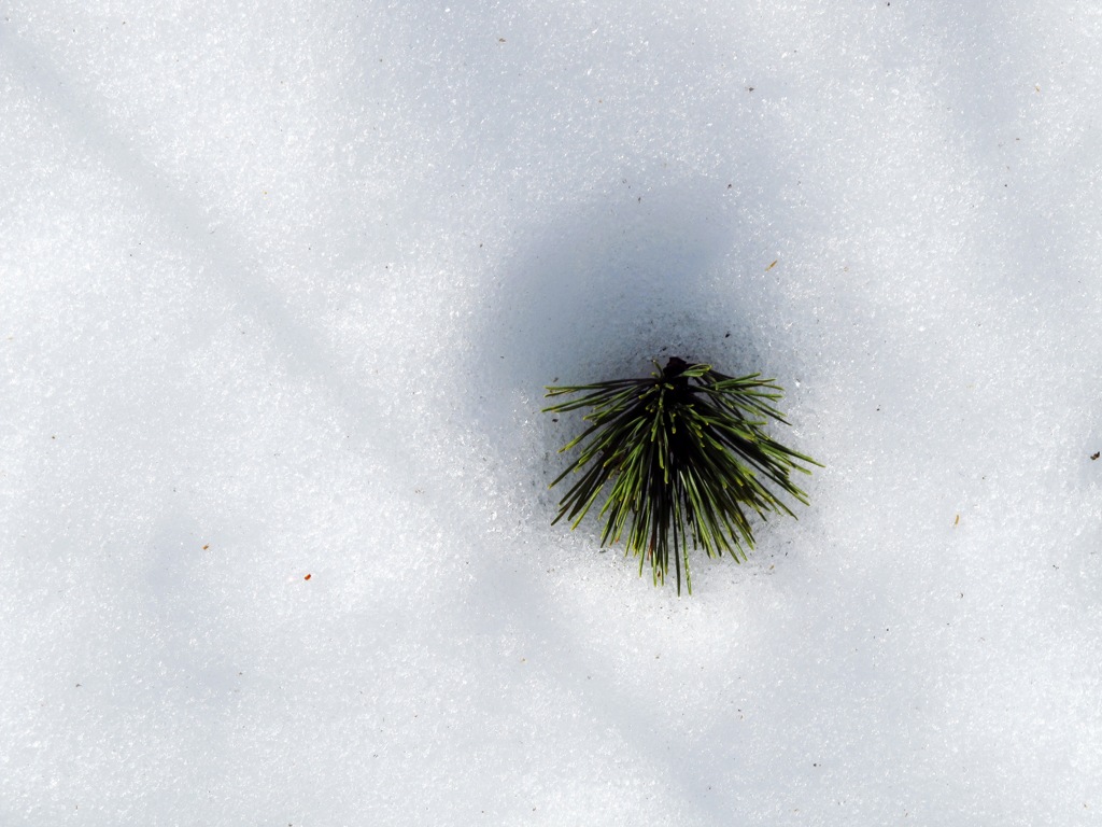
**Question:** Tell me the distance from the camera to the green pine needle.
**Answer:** around 40.3 cm

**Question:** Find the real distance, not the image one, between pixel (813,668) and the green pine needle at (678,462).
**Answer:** around 11.7 cm

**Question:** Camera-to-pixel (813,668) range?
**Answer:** around 44.7 cm

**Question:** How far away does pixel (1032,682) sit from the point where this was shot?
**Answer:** around 44.7 cm

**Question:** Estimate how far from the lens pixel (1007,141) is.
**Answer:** around 43.7 cm

